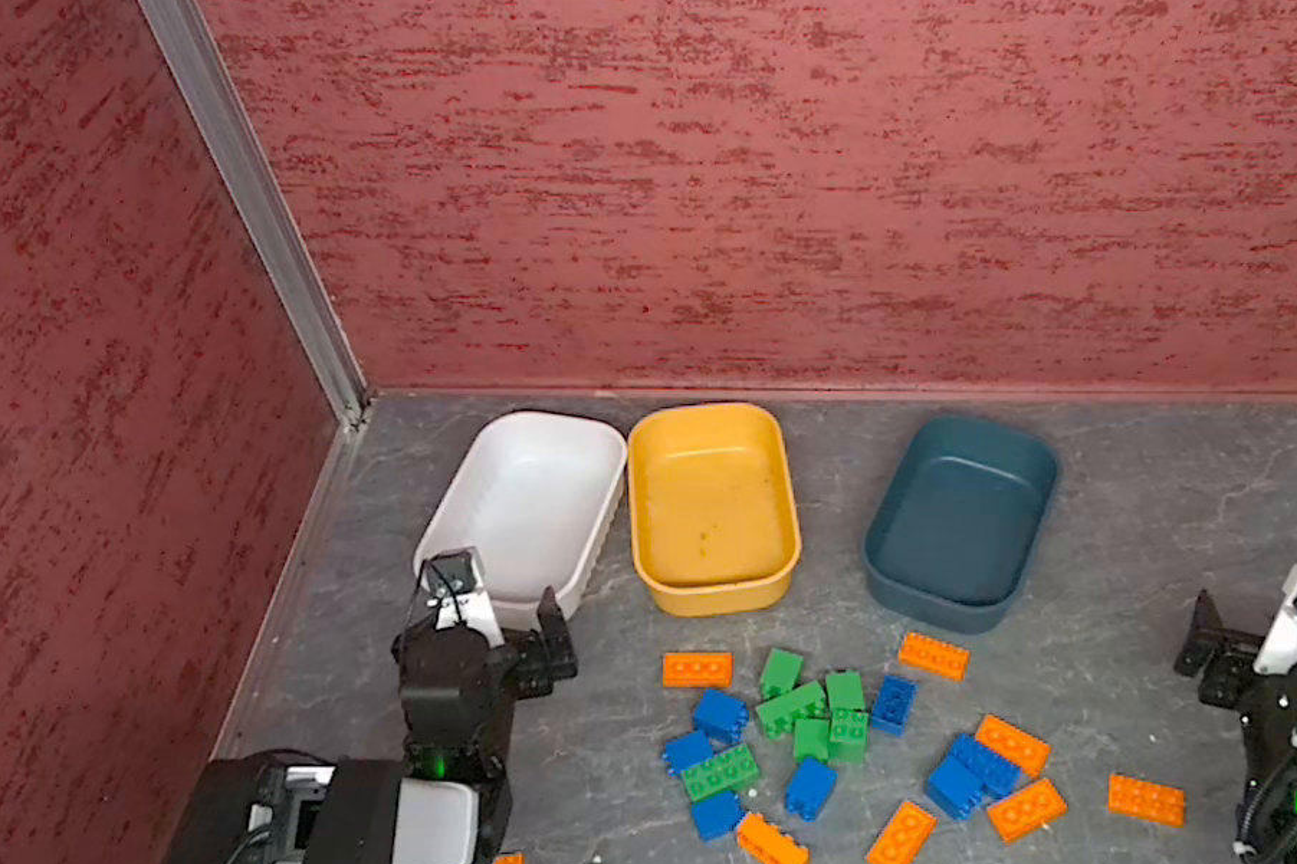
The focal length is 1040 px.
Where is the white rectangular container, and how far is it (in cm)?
(532, 495), 114.9 cm
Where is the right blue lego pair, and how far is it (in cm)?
(968, 775), 91.3 cm
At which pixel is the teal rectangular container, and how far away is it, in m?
(951, 531), 1.135 m
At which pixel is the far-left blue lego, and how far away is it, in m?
(686, 751), 0.940 m
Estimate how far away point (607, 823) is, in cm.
91.1
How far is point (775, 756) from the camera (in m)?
0.949
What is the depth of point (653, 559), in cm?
108.8
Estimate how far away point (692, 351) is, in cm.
122.7
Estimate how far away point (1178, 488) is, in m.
1.162
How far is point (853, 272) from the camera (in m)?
1.126
